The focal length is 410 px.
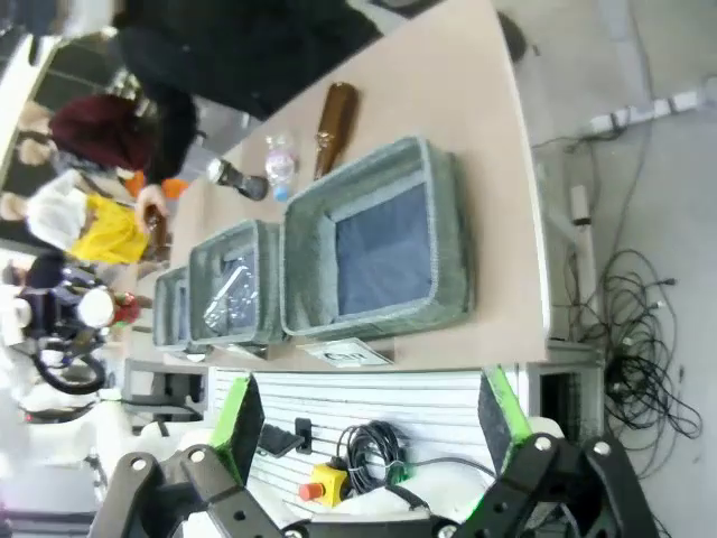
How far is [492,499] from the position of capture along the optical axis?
0.078 metres

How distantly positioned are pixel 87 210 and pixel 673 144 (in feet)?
10.495

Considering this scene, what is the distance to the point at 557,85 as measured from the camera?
1350mm

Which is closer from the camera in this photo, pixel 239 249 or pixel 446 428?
pixel 446 428

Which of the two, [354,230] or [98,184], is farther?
[98,184]

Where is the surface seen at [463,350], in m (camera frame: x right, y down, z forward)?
(0.125, 0.085, 0.474)

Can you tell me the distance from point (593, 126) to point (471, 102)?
3.470ft

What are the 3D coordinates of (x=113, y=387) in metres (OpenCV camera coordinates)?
(-1.626, 0.715, 2.293)

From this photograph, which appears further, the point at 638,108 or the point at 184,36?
the point at 638,108

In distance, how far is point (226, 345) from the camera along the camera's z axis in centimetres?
77.4

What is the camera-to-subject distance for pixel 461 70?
0.537 m

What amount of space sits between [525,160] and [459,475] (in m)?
0.447

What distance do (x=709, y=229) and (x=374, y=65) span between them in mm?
1166

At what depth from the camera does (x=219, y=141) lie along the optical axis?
12.151 feet

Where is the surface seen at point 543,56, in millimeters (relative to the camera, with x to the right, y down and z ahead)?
(771, -928, 1397)

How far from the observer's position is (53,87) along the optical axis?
4118 millimetres

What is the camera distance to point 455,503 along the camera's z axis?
0.497 metres

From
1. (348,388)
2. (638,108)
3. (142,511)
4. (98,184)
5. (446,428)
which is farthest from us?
(98,184)

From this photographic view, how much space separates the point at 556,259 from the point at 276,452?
110.8 centimetres

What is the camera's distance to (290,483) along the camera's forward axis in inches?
35.14

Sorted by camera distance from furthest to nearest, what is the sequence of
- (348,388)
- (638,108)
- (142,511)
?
1. (638,108)
2. (348,388)
3. (142,511)

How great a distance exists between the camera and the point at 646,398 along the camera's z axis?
1057 millimetres

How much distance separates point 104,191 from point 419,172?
2.797 metres
